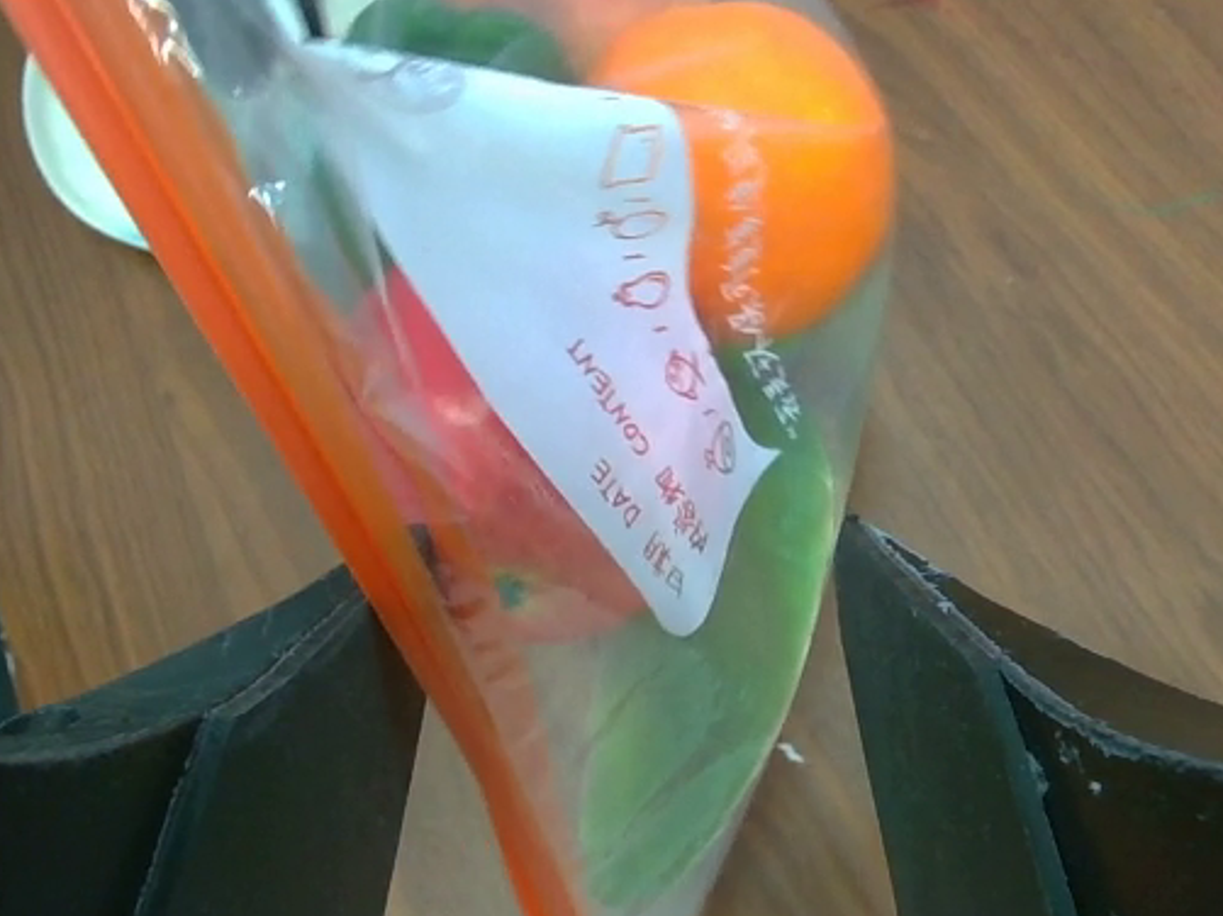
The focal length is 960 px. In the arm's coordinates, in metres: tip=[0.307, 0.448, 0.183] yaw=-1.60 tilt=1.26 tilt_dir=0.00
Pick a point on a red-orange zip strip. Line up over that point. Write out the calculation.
Red-orange zip strip: at (215, 293)
Going straight down, the gripper lands at: (703, 677)
Gap right in the picture ≈ -0.034 m
Gap up in the picture ≈ 0.009 m
Picture right, in the arm's axes = (cos(yaw), sin(yaw)) = (cos(-1.60), sin(-1.60)) = (-0.029, -1.000)
Picture up, in the arm's axes = (-sin(yaw), cos(yaw)) = (1.000, -0.029)
Move = gap right * picture right + gap up * picture up = -0.034 * (-0.029, -1.000) + 0.009 * (1.000, -0.029) = (0.010, 0.034) m
Target = tip + move = (0.307, 0.448) + (0.010, 0.034) = (0.317, 0.482) m
Length of the move = sqrt(0.010^2 + 0.034^2) = 0.035 m
Already lined up (within 0.02 m)? 0.035 >= 0.02, so no
